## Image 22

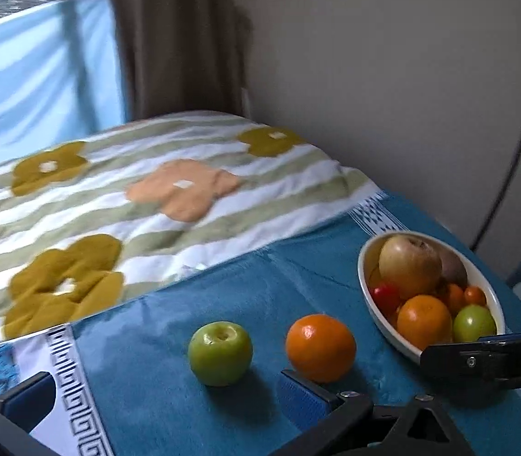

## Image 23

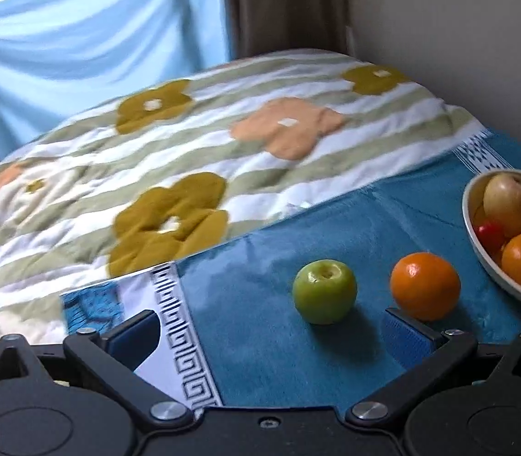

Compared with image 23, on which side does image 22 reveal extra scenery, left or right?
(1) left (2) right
(2) right

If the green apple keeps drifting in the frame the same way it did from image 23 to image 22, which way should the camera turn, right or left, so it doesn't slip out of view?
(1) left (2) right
(1) left

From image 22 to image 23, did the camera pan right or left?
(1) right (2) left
(2) left

